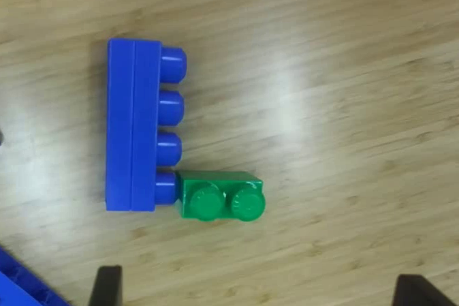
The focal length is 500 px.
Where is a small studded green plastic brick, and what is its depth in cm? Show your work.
Position in the image: (217, 195)
Opposite edges: (178, 195), (264, 196)
Apparent size = √((264 - 178)² + (196 - 195)²) = 86 px
Physical size ≈ 6.6 cm
Depth = focal length · physical size / apparent size = 500 · 6.6 / 86 = 38.4 cm
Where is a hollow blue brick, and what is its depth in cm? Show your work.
Position in the image: (145, 63)
Opposite edges: (143, 211), (147, 40)
Apparent size = √((147 - 143)² + (211 - 40)²) = 171 px
Physical size ≈ 12.5 cm
Depth = focal length · physical size / apparent size = 500 · 12.5 / 171 = 36.5 cm
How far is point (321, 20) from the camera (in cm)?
39.5
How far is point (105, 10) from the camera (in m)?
0.372
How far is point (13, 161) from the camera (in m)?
0.396
